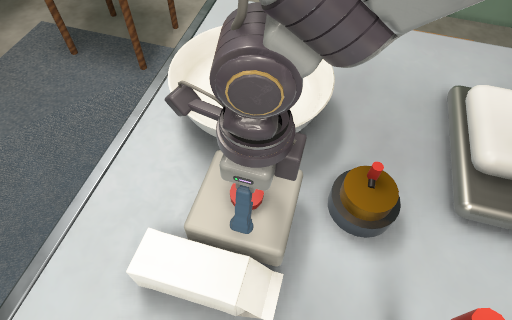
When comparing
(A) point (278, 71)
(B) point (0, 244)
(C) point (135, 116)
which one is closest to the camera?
(A) point (278, 71)

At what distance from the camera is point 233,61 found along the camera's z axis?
208 mm

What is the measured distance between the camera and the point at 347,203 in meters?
0.475

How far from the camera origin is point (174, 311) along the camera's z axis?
1.422ft

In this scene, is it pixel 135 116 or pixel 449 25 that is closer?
pixel 135 116

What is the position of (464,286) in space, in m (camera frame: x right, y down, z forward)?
(0.281, 0.170, 0.460)

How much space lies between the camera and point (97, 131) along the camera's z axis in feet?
5.461

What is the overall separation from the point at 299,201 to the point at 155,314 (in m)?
0.253

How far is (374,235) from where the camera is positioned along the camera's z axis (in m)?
0.490

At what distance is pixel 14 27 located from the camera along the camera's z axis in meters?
2.160

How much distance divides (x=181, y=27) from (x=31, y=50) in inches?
34.79

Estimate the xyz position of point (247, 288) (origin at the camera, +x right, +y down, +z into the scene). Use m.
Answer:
(-0.010, 0.151, 0.401)

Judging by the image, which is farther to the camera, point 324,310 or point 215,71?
point 324,310

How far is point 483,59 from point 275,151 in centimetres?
69.1

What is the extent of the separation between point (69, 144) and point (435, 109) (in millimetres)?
1558

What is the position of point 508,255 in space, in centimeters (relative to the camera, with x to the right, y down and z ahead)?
(35.9, 13.6, 48.7)

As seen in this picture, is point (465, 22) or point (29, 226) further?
point (465, 22)

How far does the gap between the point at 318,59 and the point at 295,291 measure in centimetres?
33.7

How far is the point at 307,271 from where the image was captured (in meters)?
0.467

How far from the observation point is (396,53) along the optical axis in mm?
743

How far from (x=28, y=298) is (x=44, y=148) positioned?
1.373 meters

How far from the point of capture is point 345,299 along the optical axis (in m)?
0.447

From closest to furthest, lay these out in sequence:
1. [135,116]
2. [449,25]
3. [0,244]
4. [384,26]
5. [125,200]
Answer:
[384,26] → [125,200] → [135,116] → [0,244] → [449,25]
